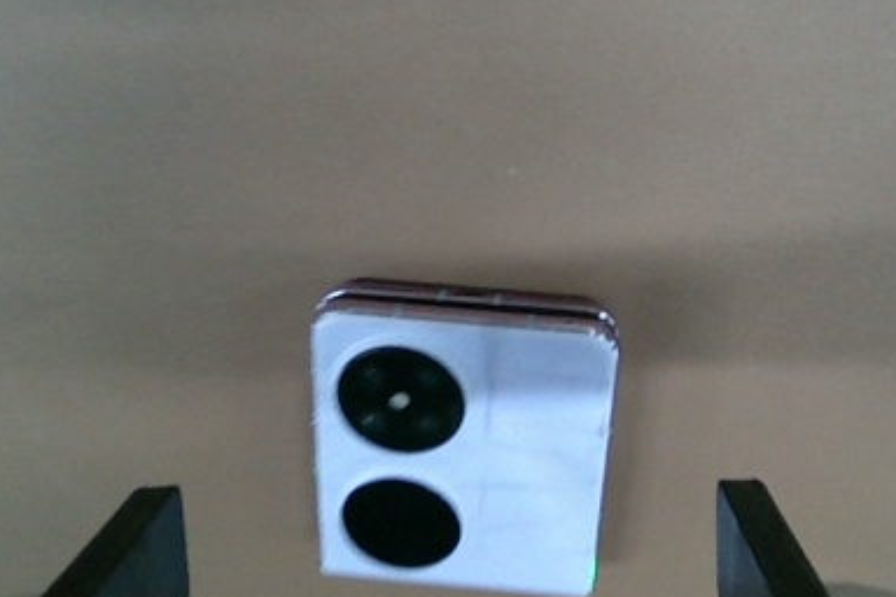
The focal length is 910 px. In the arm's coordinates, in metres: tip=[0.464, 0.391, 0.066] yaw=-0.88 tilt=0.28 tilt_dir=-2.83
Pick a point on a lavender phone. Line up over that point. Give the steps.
Lavender phone: at (465, 439)
Spot straight below the gripper: (489, 331)
Offset right in the image ≈ -0.006 m
Offset up in the image ≈ -0.031 m
Image right, in the arm's axes = (cos(yaw), sin(yaw)) = (cos(-0.88), sin(-0.88)) = (0.637, -0.771)
Image up, in the arm's axes = (-sin(yaw), cos(yaw)) = (0.771, 0.637)
Move = offset right * image right + offset up * image up = -0.006 * (0.637, -0.771) + (-0.031) * (0.771, 0.637) = (-0.028, -0.015) m
Target = tip + move = (0.464, 0.391) + (-0.028, -0.015) = (0.436, 0.376) m
Distance to move = sqrt((-0.028)^2 + (-0.015)^2) = 0.032 m
Lined up to begin with (within 0.02 m)? 0.032 >= 0.02, so no
